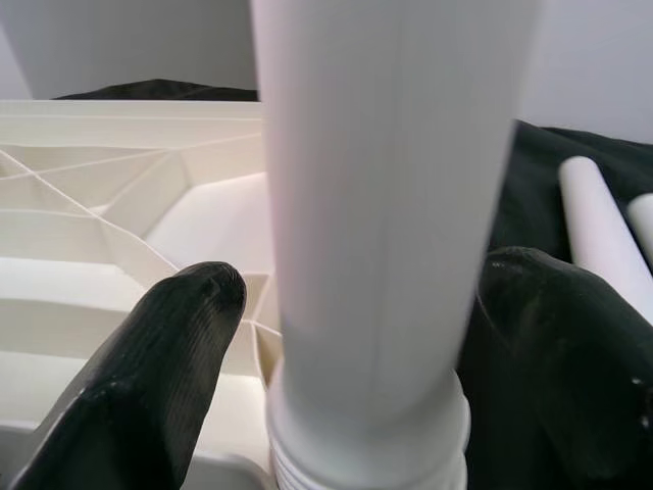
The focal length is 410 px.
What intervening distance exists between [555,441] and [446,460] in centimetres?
2.6

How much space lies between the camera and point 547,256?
3.38 inches

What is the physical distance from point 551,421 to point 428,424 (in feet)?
0.071

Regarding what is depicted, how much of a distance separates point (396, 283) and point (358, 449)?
0.037 meters

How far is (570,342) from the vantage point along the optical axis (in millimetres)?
67

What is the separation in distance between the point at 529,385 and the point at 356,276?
0.040m

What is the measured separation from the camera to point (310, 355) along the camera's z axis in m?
0.074

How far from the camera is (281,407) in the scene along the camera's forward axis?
0.291 ft

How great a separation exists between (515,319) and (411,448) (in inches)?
1.27

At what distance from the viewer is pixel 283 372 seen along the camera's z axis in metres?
0.085

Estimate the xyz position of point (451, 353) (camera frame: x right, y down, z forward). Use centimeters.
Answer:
(2.3, 2.1, 7.7)

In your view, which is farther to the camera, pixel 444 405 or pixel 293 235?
pixel 444 405

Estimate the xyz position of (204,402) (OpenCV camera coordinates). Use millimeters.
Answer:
(-22, 29, 73)

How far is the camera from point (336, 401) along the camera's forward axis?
0.250 ft

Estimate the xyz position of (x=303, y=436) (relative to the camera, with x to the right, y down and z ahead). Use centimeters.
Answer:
(-0.5, 4.0, 8.4)

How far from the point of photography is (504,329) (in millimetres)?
84

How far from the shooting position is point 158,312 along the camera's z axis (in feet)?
0.225

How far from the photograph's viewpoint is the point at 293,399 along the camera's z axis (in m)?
0.083
